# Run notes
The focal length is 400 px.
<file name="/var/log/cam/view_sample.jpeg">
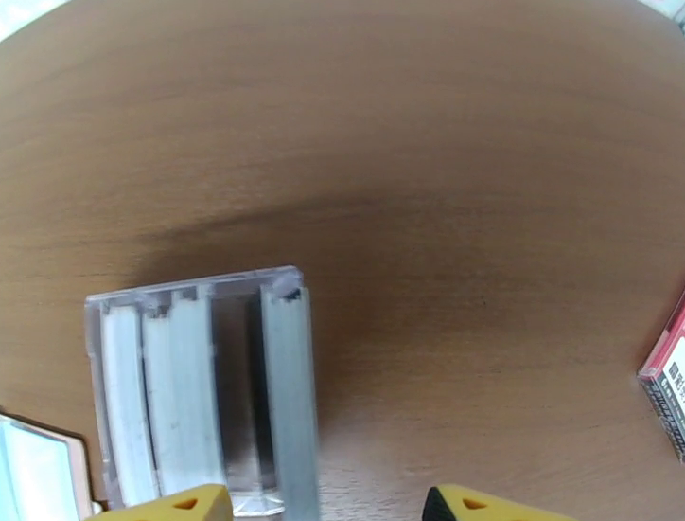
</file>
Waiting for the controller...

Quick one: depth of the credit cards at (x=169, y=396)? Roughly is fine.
124 millimeters
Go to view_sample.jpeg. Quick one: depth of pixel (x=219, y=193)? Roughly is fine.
202 millimeters
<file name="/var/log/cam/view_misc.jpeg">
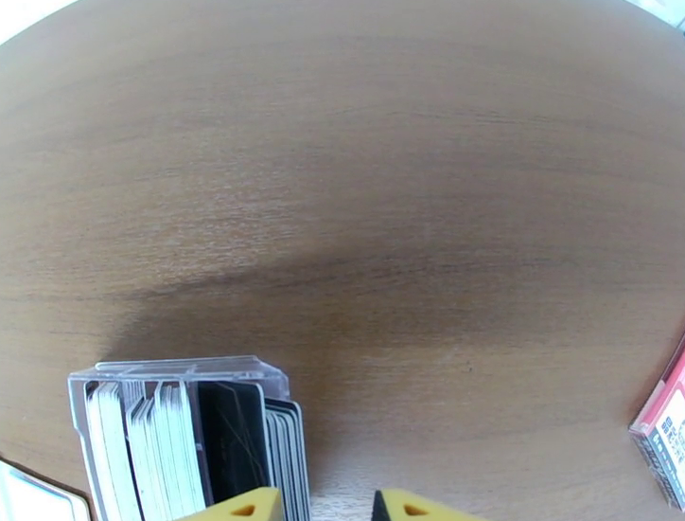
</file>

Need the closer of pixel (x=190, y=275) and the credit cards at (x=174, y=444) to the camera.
the credit cards at (x=174, y=444)
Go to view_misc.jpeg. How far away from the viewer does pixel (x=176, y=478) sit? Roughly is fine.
107 millimeters
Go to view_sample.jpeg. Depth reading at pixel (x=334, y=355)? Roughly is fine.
186 millimeters
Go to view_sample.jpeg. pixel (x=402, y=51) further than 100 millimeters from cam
yep
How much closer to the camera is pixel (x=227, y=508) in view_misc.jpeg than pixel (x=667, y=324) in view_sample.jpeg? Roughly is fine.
112 millimeters
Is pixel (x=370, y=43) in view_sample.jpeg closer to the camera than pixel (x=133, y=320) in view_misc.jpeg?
nope
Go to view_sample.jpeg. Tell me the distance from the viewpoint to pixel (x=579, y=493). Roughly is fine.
167 millimeters
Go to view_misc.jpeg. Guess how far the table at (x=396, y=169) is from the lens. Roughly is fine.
192 millimeters
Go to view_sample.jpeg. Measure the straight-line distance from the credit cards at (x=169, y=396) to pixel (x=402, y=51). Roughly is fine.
220 millimeters
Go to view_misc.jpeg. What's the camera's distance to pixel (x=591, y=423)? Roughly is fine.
168 millimeters
